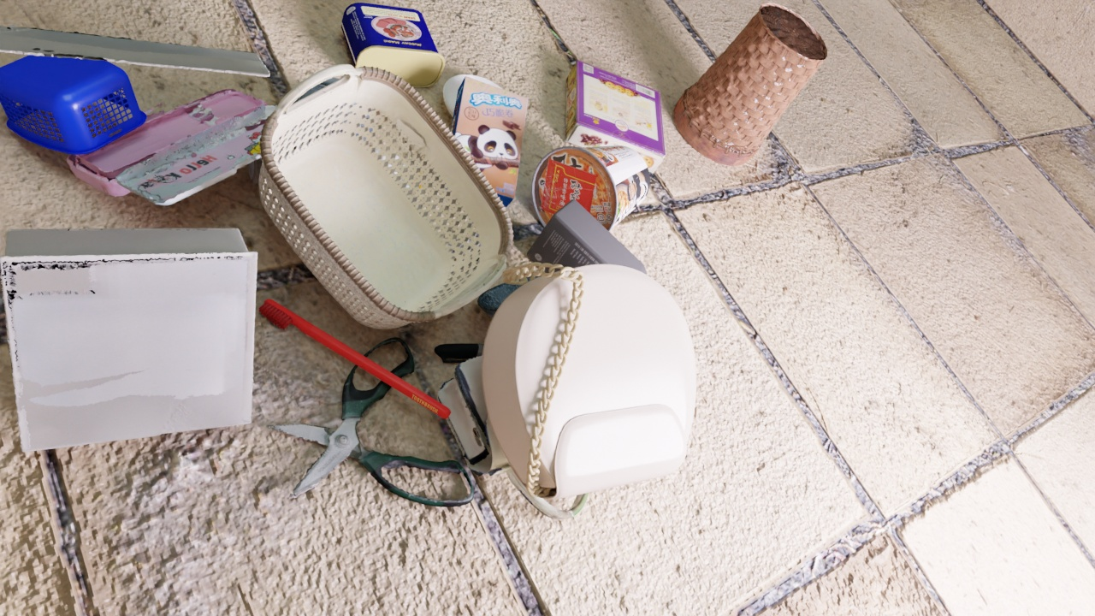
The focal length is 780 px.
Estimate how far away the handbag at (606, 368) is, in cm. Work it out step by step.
Opposite edges: (587, 265), (587, 494)
Real size ≈ 21.4 cm
Size in pixels = 494 - 265 = 229 px
Distance = focal length · real size / size in pixels = 780 · 21.4 / 229 = 72.9 cm
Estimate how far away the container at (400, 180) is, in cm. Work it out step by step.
Opposite edges: (289, 91), (463, 307)
Real size ≈ 27.2 cm
Size in pixels = √((463 - 289)² + (307 - 91)²) = 277 px
Distance = focal length · real size / size in pixels = 780 · 27.2 / 277 = 76.6 cm
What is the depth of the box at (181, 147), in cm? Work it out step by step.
Opposite edges: (95, 188), (271, 107)
Real size ≈ 19.5 cm
Size in pixels = √((271 - 95)² + (188 - 107)²) = 194 px
Distance = focal length · real size / size in pixels = 780 · 19.5 / 194 = 78.4 cm
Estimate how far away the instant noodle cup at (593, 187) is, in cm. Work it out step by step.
Opposite edges: (532, 188), (648, 188)
Real size ≈ 14.7 cm
Size in pixels = 648 - 532 = 116 px
Distance = focal length · real size / size in pixels = 780 · 14.7 / 116 = 98.8 cm
